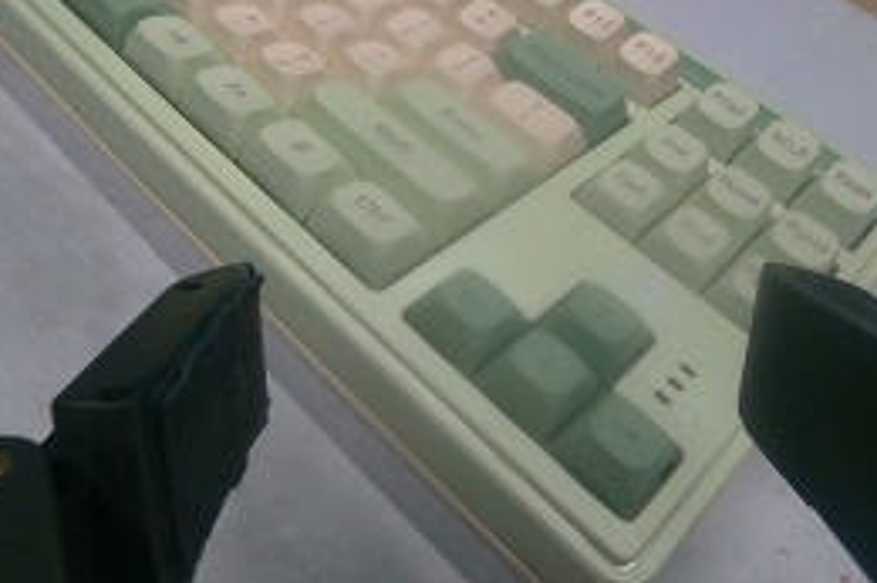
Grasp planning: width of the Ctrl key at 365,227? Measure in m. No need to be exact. 0.02 meters.
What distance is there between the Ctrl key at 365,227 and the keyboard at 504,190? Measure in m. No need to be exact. 0.04 meters.
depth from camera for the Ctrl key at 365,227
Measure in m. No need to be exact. 0.15 meters.
